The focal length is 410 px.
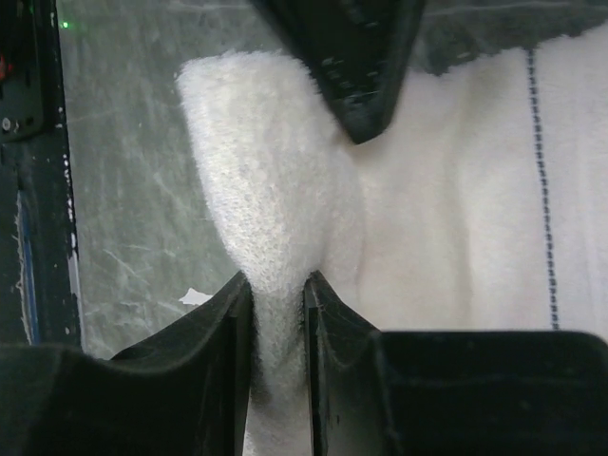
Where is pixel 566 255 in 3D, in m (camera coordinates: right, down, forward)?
(0.104, 0.011, 0.164)

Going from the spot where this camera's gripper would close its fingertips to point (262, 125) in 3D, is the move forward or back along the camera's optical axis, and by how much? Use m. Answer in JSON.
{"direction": "back", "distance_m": 0.019}

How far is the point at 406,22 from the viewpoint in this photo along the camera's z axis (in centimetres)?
12.2

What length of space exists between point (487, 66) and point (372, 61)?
3.10 inches

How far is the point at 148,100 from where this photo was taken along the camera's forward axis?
0.28 m

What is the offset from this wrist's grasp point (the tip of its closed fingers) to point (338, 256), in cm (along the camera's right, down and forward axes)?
(2.1, -0.7, 0.8)

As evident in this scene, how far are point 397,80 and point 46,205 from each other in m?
0.32

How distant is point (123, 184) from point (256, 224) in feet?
0.68

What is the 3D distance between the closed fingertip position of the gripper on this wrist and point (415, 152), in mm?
90

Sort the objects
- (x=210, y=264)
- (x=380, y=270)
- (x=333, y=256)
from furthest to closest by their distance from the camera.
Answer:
1. (x=210, y=264)
2. (x=380, y=270)
3. (x=333, y=256)

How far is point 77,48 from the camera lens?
1.038ft

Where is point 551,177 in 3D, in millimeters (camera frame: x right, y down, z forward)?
(97, -20, 162)

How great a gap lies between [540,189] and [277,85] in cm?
11.3

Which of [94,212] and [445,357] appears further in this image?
[94,212]

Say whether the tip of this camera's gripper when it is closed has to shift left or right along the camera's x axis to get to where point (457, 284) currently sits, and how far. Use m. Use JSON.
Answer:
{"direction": "right", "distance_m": 0.077}

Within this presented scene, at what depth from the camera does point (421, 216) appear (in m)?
0.19

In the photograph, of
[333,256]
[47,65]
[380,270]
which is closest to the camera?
[333,256]

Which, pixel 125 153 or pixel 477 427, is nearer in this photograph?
pixel 477 427

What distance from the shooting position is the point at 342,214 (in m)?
0.15

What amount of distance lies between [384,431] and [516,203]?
16.4 cm

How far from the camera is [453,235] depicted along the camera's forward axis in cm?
18.6

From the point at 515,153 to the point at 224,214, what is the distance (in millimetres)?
123

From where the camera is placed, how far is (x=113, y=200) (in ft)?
0.99

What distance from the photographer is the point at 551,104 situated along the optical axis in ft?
0.53

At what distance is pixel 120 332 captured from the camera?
0.30 meters

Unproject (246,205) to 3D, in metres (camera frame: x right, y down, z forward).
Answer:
(-0.018, -0.007, 0.128)

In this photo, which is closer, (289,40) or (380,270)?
(289,40)
